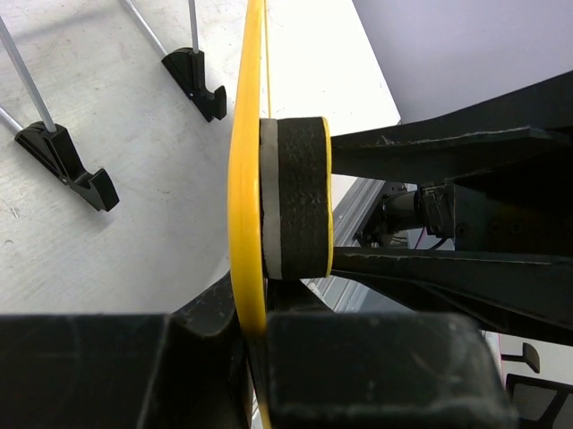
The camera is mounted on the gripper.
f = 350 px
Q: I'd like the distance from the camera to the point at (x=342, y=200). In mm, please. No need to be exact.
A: 515 mm
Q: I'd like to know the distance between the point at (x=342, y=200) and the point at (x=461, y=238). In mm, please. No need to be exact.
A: 372 mm
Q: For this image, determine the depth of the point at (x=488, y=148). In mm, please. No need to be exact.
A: 99 mm
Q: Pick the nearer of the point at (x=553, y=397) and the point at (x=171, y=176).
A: The point at (x=171, y=176)
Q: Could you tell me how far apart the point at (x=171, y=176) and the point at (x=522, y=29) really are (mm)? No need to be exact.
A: 640 mm
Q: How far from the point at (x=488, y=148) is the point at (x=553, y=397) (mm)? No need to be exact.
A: 1874 mm
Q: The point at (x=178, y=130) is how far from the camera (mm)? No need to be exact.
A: 330 mm
